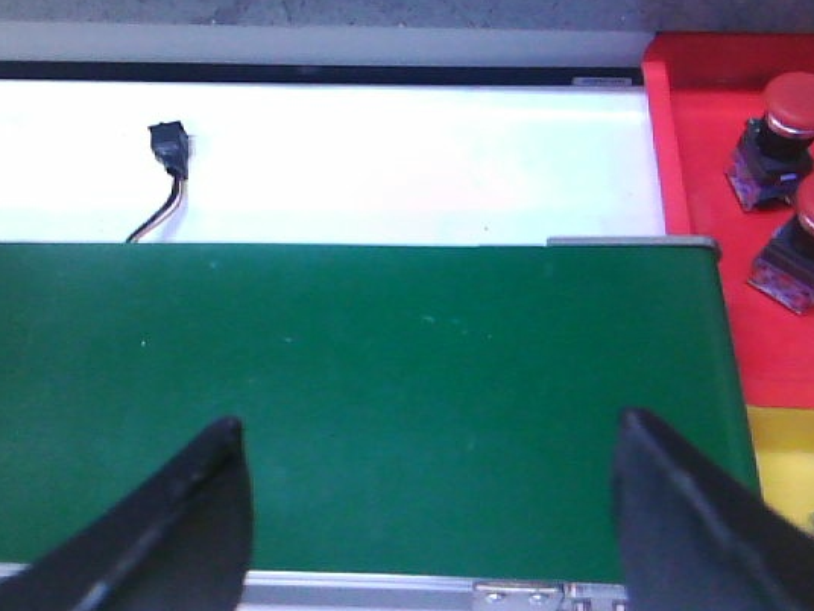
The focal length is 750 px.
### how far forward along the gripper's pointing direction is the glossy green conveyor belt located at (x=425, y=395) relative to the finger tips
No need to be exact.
17 centimeters in the pointing direction.

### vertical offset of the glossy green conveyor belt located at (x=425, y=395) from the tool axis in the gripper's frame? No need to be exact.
Go 9 centimeters down.

